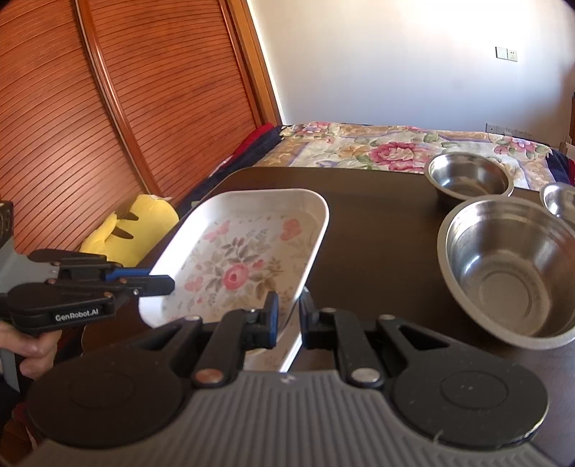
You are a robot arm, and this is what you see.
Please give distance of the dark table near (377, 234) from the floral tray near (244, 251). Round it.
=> I get 7 inches.
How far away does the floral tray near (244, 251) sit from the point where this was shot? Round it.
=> Looks like 7 inches.
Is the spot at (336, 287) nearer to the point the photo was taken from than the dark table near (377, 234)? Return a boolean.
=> True
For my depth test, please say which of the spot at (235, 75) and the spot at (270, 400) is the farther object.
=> It would be the spot at (235, 75).
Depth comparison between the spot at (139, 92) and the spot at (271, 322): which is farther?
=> Farther: the spot at (139, 92)
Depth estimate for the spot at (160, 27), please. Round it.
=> Depth: 27 inches.
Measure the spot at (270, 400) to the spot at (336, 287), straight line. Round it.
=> Looks like 9 inches.
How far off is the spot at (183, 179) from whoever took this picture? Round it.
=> 38 inches, roughly.
